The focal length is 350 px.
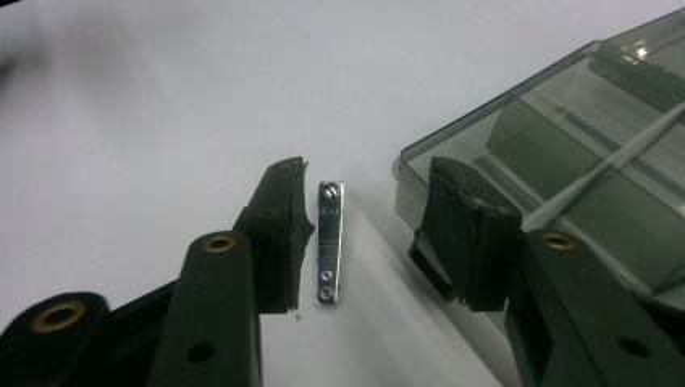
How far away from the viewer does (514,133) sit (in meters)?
0.163

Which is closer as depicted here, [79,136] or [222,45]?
[79,136]

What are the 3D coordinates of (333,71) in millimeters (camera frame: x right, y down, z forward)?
(-5, -79, 229)

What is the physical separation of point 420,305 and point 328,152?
92 millimetres

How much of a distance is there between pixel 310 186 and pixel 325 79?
0.271 feet

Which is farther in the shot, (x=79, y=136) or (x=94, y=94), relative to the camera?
(x=94, y=94)

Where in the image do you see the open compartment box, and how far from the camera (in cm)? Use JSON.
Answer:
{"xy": [564, 153], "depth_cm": 14.4}

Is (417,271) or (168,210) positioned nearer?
(417,271)

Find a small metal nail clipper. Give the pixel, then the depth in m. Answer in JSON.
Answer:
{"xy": [328, 242], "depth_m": 0.156}

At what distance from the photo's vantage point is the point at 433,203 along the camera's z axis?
0.331 ft

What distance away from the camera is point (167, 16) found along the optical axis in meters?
0.278

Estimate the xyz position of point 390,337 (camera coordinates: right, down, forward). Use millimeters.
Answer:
(19, 57, 138)

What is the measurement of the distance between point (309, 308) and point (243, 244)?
0.083 m

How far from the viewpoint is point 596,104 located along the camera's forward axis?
0.187 meters

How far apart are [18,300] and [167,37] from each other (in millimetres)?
197

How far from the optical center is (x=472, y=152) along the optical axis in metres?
0.180

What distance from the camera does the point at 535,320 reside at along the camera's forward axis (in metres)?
0.067

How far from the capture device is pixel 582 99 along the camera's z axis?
0.628 ft

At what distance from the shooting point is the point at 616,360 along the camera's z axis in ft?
0.152
